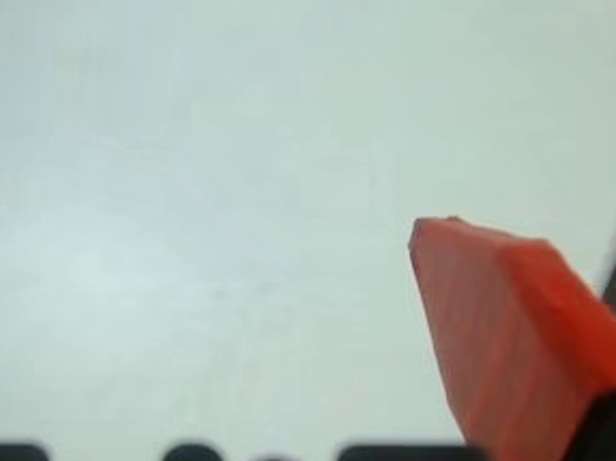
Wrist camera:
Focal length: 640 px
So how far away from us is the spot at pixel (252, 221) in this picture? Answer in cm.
28.9
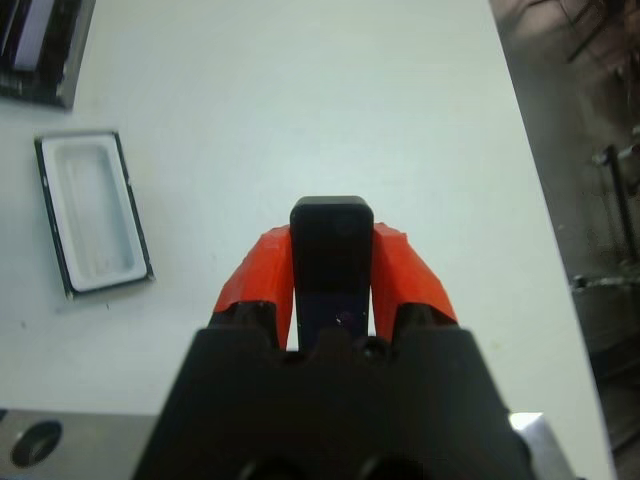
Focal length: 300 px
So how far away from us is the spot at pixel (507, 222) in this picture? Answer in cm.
41.2
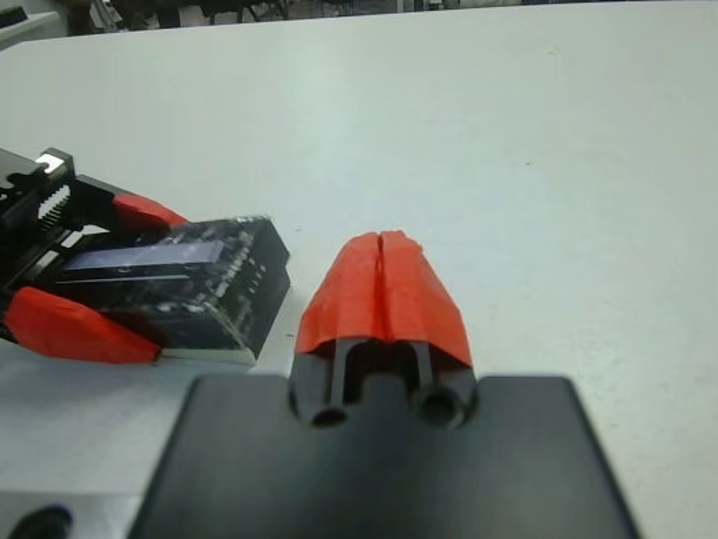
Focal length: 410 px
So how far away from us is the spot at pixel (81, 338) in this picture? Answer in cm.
15.9
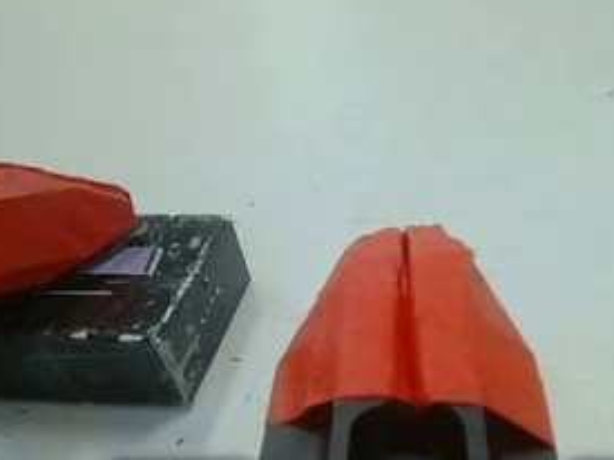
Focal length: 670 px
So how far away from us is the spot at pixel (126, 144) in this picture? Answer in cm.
28.8
